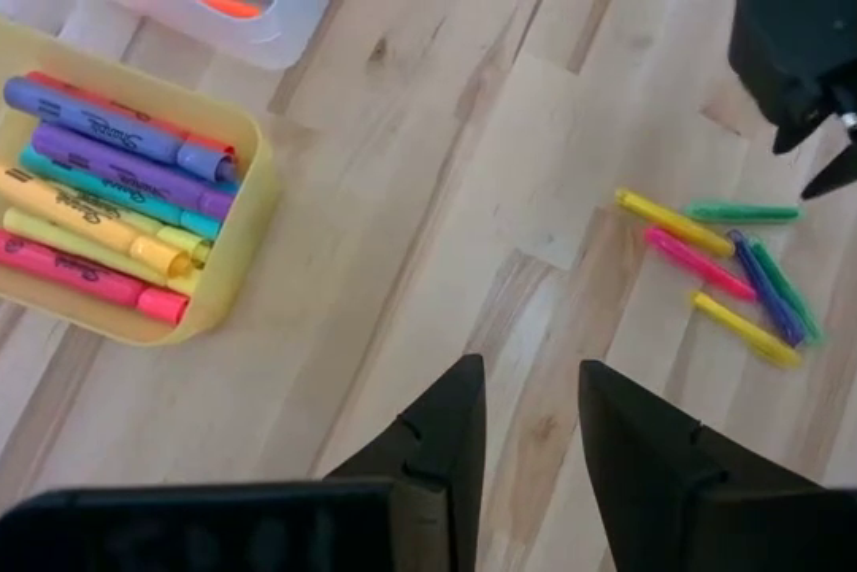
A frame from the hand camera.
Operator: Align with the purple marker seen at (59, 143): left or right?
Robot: left
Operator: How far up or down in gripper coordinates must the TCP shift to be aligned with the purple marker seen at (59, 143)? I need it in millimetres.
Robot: 36 mm up
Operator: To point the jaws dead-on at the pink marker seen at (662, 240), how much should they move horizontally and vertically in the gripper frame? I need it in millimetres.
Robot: 102 mm right, 29 mm down
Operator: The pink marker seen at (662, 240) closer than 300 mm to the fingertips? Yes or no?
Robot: yes
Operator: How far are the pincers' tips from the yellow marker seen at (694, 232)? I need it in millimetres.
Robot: around 267 mm
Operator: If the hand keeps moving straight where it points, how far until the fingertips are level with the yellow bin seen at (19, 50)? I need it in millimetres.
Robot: around 207 mm
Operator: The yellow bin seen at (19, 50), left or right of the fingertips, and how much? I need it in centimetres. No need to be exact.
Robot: 27 cm left
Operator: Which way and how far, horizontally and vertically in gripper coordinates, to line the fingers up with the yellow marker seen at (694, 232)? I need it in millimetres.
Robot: 123 mm right, 24 mm down
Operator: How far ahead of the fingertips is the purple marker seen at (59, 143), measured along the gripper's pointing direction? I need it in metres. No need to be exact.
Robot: around 0.19 m
